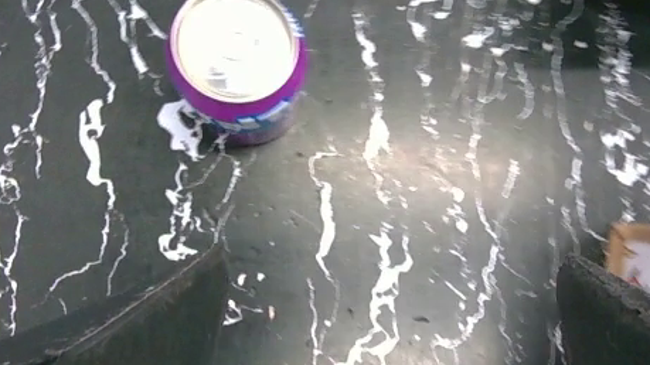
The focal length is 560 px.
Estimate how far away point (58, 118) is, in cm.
33.3
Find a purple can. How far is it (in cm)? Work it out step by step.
Pixel: (234, 44)
Endpoints: (192, 109), (290, 12)
Apparent size = sqrt((290 - 192)^2 + (109 - 12)^2) = 138 px
Physical size ≈ 6.2 cm
Distance = focal length * physical size / apparent size = 560 * 6.2 / 138 = 25.2 cm
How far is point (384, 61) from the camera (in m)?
0.38
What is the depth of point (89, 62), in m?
0.34
